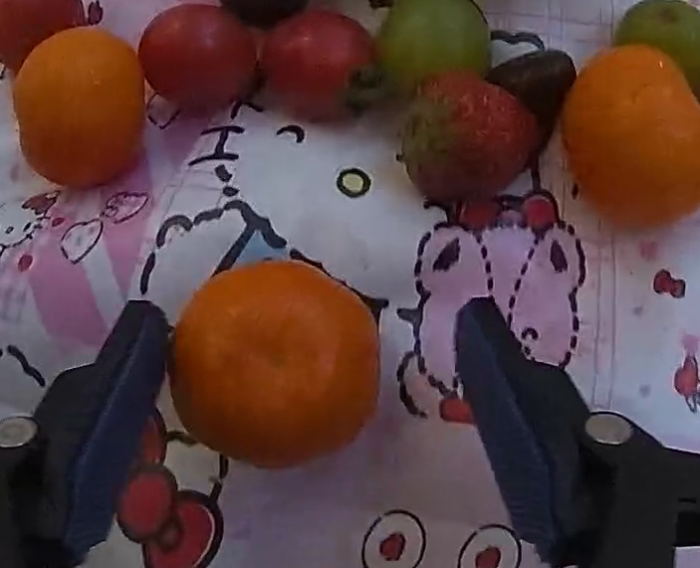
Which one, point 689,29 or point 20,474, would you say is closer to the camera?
point 20,474

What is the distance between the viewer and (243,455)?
120 millimetres

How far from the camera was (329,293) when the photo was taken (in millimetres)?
123

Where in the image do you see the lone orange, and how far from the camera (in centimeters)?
[274,361], 11.4 centimeters

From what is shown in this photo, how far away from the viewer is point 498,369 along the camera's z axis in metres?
0.095

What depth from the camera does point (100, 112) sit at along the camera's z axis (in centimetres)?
14.5

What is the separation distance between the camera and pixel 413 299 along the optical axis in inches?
5.76

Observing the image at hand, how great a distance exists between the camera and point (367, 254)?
0.481 feet

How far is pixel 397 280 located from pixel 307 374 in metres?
0.041

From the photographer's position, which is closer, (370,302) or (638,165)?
(638,165)

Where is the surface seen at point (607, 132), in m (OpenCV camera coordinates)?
(0.059, -0.032, 0.127)

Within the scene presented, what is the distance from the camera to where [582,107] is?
13.1cm

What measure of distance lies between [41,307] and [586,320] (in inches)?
5.24

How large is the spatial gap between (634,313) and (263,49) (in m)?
0.121

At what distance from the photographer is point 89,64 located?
0.142 m

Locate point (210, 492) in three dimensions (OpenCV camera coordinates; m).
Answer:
(-0.033, 0.052, 0.142)

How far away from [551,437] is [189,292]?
9.3 cm

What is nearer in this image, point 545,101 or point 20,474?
point 20,474
